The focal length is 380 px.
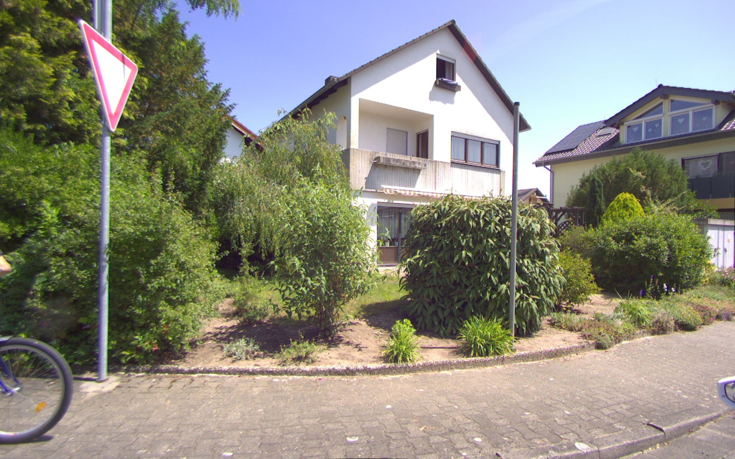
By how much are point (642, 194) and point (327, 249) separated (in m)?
16.2

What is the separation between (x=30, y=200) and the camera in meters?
3.99

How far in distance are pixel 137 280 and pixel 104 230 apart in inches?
22.9

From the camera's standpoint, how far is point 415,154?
563 inches

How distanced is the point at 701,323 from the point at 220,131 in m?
9.80

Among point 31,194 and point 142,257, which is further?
point 31,194

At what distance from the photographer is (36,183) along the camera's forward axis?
4052 mm

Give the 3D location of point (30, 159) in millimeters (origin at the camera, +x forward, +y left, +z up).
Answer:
(4252, 3838, 793)

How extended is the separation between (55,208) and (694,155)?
89.5 feet

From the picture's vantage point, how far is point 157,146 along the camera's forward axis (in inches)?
283

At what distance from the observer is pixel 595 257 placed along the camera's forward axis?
30.5ft

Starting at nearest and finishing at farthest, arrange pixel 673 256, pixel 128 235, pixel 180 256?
pixel 128 235 < pixel 180 256 < pixel 673 256

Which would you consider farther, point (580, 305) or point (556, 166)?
point (556, 166)

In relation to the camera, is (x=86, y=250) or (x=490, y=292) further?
(x=490, y=292)

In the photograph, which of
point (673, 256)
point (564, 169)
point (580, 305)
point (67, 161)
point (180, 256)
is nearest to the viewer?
point (180, 256)

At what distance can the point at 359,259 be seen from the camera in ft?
15.1

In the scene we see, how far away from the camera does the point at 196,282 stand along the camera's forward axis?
13.8 ft

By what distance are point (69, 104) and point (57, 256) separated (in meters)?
2.75

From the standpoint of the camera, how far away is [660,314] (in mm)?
5882

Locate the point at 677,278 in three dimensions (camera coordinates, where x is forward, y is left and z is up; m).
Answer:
(8.49, -6.92, -1.00)

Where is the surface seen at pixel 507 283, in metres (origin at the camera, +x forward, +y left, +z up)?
(4.48, -1.64, -0.59)

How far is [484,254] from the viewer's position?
502cm

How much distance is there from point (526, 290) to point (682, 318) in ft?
10.6
